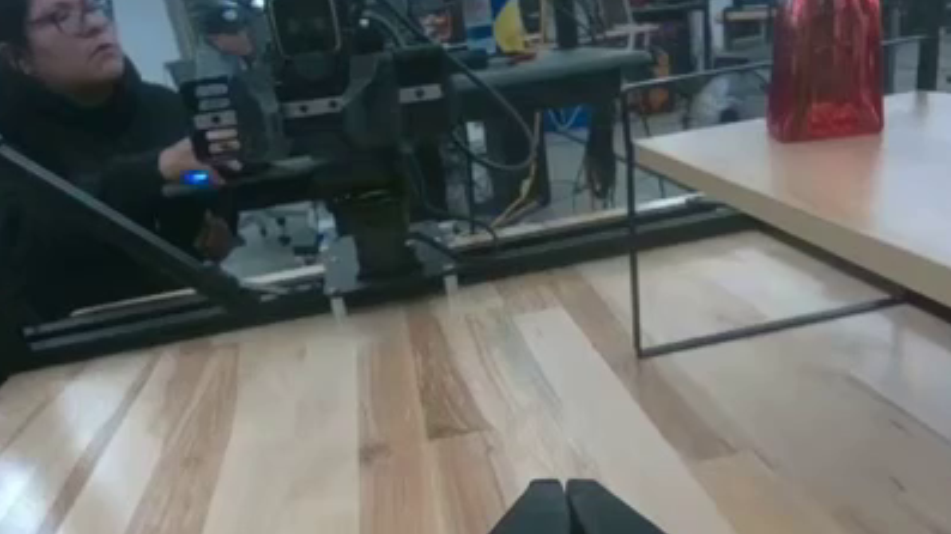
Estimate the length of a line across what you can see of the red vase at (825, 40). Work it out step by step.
Real size ≈ 5.3 cm
Opposite edges: (774, 40), (880, 40)
Size in pixels = 880 - 774 = 106 px
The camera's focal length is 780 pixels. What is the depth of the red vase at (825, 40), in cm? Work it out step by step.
Depth = focal length × real size / size in pixels = 780 × 5.3 / 106 = 39.0 cm
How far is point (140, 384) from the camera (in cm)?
64.0
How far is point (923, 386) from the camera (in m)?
0.45
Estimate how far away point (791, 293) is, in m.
0.61
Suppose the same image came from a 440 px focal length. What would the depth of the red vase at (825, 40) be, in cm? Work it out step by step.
Depth = focal length × real size / size in pixels = 440 × 5.3 / 106 = 22.0 cm
